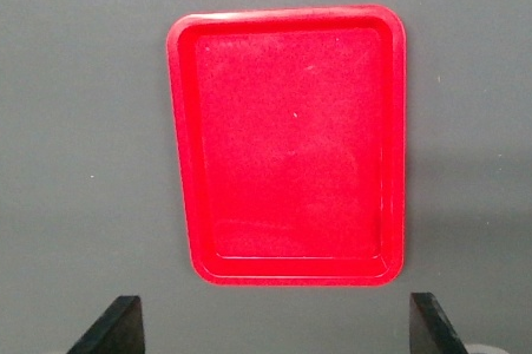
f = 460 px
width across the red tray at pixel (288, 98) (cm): 26.5
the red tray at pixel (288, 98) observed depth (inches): 21.3
